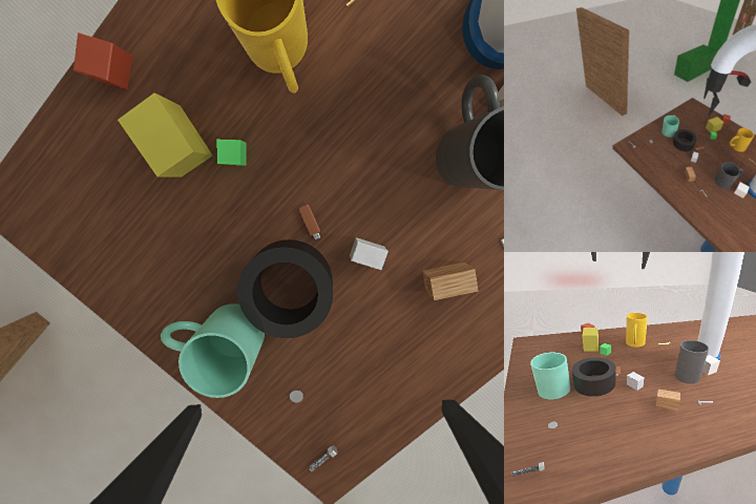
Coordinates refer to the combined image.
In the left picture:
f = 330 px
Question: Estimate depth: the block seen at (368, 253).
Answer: ~14.3 inches

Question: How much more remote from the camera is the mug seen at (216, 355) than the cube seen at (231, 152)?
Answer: ~3.0 inches

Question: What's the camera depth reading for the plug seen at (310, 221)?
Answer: ~15.6 inches

